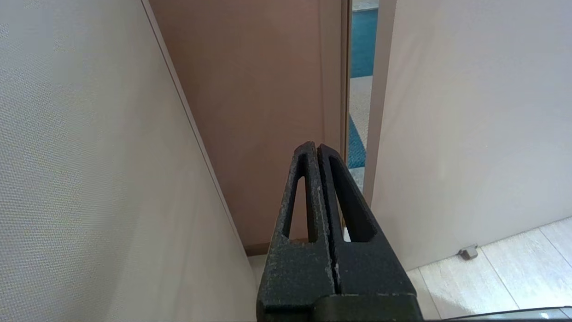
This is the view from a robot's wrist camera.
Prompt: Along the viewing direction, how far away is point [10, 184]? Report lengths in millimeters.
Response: It's roughly 201 millimeters from the lens.

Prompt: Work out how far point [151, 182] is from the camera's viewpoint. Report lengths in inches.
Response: Approximately 15.3 inches.

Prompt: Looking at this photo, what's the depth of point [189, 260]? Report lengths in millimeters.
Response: 471 millimeters.

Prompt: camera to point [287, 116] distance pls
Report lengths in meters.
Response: About 0.734 meters from the camera.

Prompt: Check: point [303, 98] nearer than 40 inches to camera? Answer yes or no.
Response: Yes

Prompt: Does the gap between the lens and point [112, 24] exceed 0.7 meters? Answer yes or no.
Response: No

